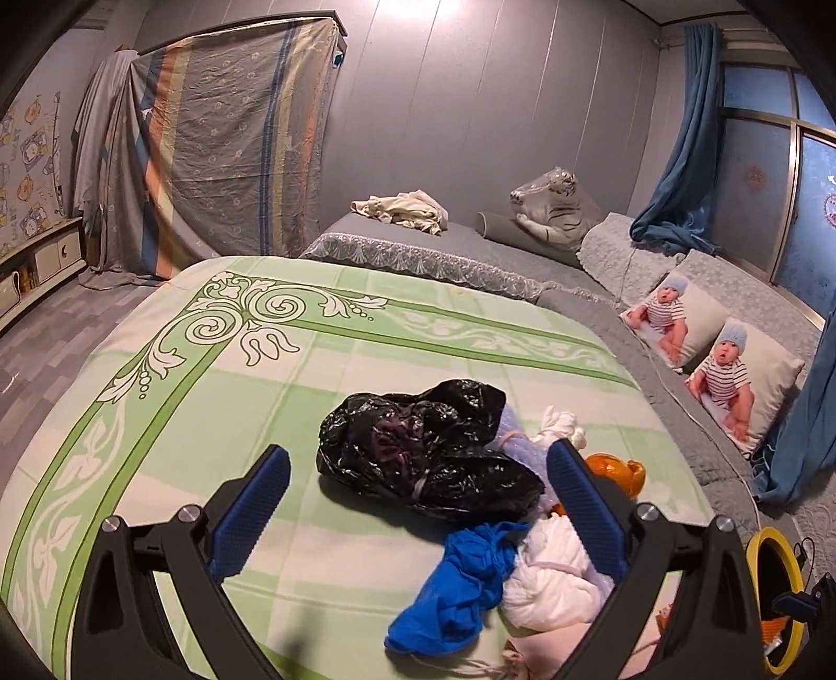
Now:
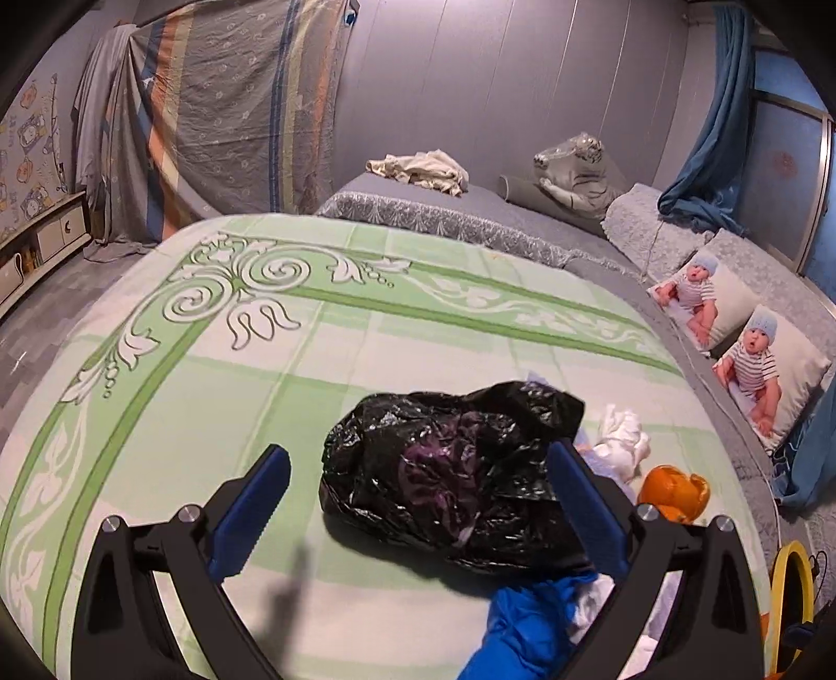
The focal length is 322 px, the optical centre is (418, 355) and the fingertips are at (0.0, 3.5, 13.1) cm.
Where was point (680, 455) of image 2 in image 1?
[624, 448]
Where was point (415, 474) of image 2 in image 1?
[382, 439]
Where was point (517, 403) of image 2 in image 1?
[455, 394]
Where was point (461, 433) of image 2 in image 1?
[414, 413]
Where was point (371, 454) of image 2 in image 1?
[353, 428]
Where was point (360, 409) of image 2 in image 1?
[345, 403]
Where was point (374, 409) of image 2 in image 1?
[356, 401]
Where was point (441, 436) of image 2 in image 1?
[400, 415]
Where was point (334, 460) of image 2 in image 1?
[327, 435]
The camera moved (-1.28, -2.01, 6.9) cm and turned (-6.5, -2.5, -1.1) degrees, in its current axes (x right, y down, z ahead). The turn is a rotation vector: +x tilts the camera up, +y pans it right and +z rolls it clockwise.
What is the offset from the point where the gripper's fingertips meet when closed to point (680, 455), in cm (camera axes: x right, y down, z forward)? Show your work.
In image 1: (624, 448)
Lens distortion: too large to triangulate
Depth by eye ~ 21.1 cm
Right of the camera ~ 24.0 cm
Down from the camera ~ 9.2 cm
Offset = (right, down, depth) - fingertips = (24.0, 9.2, 21.1) - (0.0, 3.5, 13.1) = (24.0, 5.7, 8.0) cm
Is that point where the fingertips would close? no
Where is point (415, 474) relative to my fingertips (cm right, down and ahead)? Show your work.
In image 1: (382, 439)
Lens distortion: small
With the camera's turn undone = (382, 439) rotated by (6.5, 2.5, 1.1) degrees = (396, 400)
Shift in y = 400 - 474 = -74 px
Pixels from centre = 400 - 355 = 45 px
Depth = (focal length * move down - pixels from centre * move ahead) / shift = (322 * (-2.01) - 45 * 6.9) / (-74) = (-647.22 - 310.5) / (-74) = -957.72 / (-74) = 12.9 cm
Right of the camera ~ -0.1 cm
Down from the camera ~ 5.0 cm
Offset = (right, down, depth) - fingertips = (-0.1, 5.0, 12.9) - (0.0, 3.5, 13.1) = (-0.1, 1.5, -0.2) cm
Is that point where the fingertips would close? maybe
